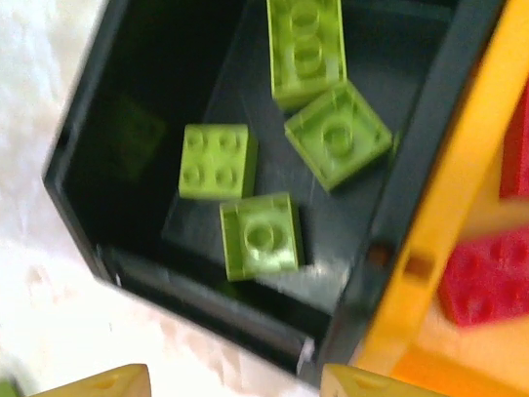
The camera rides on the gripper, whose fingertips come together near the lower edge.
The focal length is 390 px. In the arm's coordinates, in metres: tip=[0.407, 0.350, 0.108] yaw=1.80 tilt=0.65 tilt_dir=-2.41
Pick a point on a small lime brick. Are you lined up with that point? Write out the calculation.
Small lime brick: pixel (219, 158)
Going straight down, the gripper lands at: (282, 348)
Error right in the image: about -0.032 m
Error up in the image: about 0.081 m
Image right, in the arm's axes = (cos(yaw), sin(yaw)) = (cos(1.80), sin(1.80)) = (-0.227, 0.974)
Image up, in the arm's axes = (-sin(yaw), cos(yaw)) = (-0.974, -0.227)
Move = error right * image right + error up * image up = -0.032 * (-0.227, 0.974) + 0.081 * (-0.974, -0.227) = (-0.072, -0.050) m
Target = tip + move = (0.407, 0.350) + (-0.072, -0.050) = (0.335, 0.300) m
Distance to move = sqrt((-0.072)^2 + (-0.050)^2) = 0.088 m
Lined up (within 0.02 m)? 0.088 >= 0.02, so no
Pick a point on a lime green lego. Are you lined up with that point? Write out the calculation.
Lime green lego: pixel (338, 134)
Going straight down, the gripper lands at: (282, 348)
Error right in the image: about 0.021 m
Error up in the image: about 0.085 m
Image right, in the arm's axes = (cos(yaw), sin(yaw)) = (cos(1.80), sin(1.80)) = (-0.227, 0.974)
Image up, in the arm's axes = (-sin(yaw), cos(yaw)) = (-0.974, -0.227)
Move = error right * image right + error up * image up = 0.021 * (-0.227, 0.974) + 0.085 * (-0.974, -0.227) = (-0.088, 0.001) m
Target = tip + move = (0.407, 0.350) + (-0.088, 0.001) = (0.319, 0.351) m
Distance to move = sqrt((-0.088)^2 + 0.001^2) = 0.088 m
Lined up (within 0.02 m)? 0.088 >= 0.02, so no
